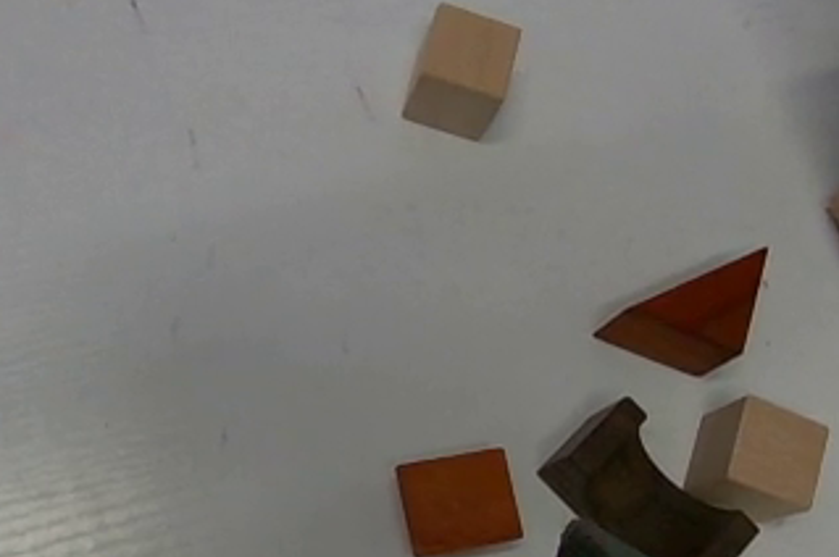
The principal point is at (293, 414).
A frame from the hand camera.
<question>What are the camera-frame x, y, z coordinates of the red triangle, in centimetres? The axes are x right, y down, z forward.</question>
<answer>(13.0, -2.8, 33.5)</answer>
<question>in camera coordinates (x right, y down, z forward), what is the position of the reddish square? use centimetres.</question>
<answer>(5.2, 2.6, 32.4)</answer>
